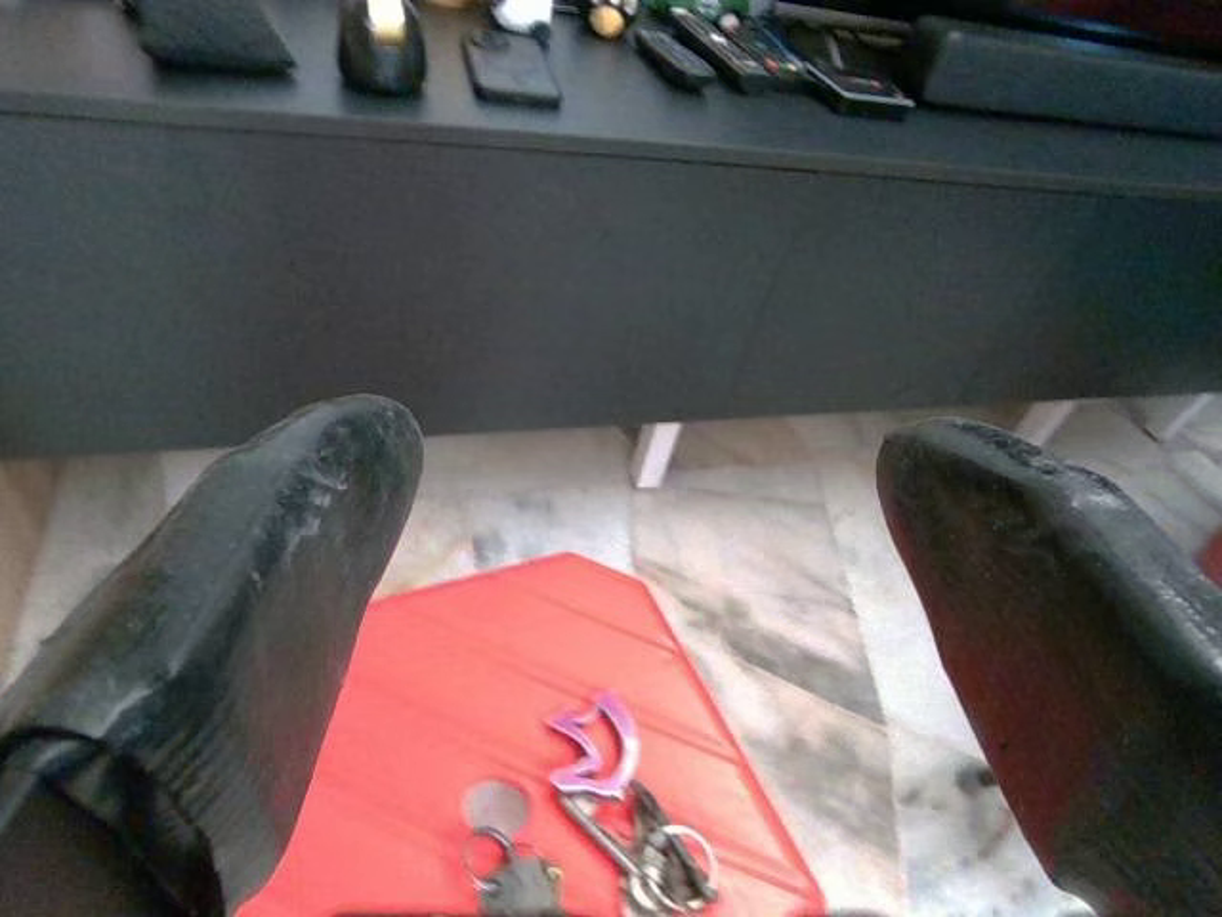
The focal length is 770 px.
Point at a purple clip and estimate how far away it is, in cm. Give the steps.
Location: (575, 778)
Edge pixels: (591, 710), (597, 796)
Size in pixels = sqrt((597 - 591)^2 + (796 - 710)^2) = 86 px
True size: about 4.5 cm
Depth = focal length * true size / size in pixels = 770 * 4.5 / 86 = 40.3 cm
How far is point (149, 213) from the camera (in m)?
0.57
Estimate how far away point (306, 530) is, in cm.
6.7
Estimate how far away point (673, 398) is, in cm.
88.6
